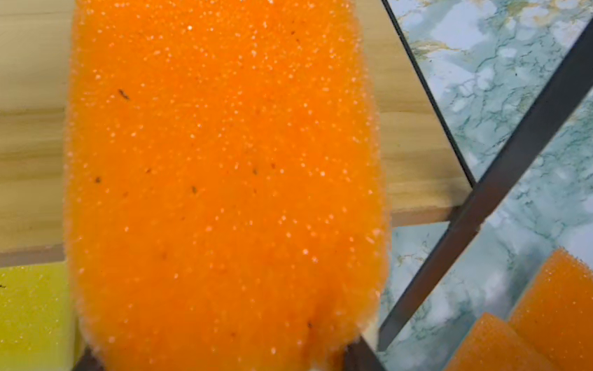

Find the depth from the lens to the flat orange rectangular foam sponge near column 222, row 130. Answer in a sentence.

In camera coordinates, the flat orange rectangular foam sponge near column 222, row 130 has a depth of 98 mm.

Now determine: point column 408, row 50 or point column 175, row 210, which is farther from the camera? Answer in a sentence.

Seen from the camera, of point column 408, row 50 and point column 175, row 210 the further one is point column 408, row 50.

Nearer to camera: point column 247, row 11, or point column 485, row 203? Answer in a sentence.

Comparing point column 247, row 11 with point column 485, row 203, the nearer to the camera is point column 247, row 11.

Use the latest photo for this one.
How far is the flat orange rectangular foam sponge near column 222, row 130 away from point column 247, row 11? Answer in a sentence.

The estimated distance from point column 247, row 11 to the flat orange rectangular foam sponge near column 222, row 130 is 29 mm.

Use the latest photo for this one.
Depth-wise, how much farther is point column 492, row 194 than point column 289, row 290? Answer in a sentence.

The depth of point column 492, row 194 exceeds that of point column 289, row 290 by 68 mm.

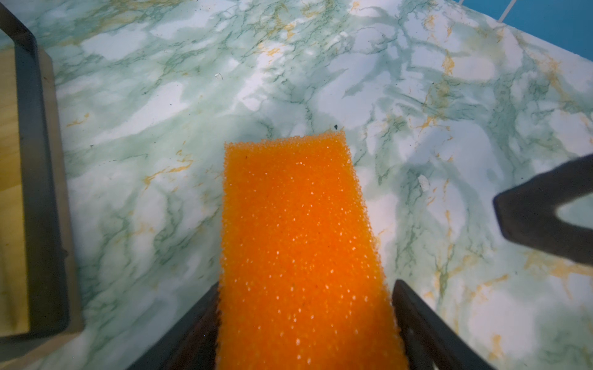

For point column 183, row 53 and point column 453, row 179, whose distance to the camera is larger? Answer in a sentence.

Of the pair point column 183, row 53 and point column 453, row 179, the one farther out is point column 183, row 53.

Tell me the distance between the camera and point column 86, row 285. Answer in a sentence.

Looking through the camera, point column 86, row 285 is about 97 mm away.

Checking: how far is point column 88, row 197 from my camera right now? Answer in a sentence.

Measured from the camera, point column 88, row 197 is 116 mm away.

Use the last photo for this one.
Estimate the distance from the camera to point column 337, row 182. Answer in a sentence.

The distance between the lens and point column 337, row 182 is 97 mm.

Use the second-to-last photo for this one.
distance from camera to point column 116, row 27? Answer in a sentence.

Looking through the camera, point column 116, row 27 is about 98 mm away.

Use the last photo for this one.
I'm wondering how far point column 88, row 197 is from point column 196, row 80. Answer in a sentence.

Between point column 196, row 80 and point column 88, row 197, the distance is 99 mm.

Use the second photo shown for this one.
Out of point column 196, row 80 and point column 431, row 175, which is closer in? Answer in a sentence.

Checking point column 196, row 80 against point column 431, row 175, the one with less depth is point column 431, row 175.

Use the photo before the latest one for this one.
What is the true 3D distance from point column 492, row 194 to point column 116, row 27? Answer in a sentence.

Between point column 492, row 194 and point column 116, row 27, the distance is 124 mm.

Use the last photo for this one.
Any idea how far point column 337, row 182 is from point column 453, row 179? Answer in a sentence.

As the crow flies, point column 337, row 182 to point column 453, row 179 is 89 mm.

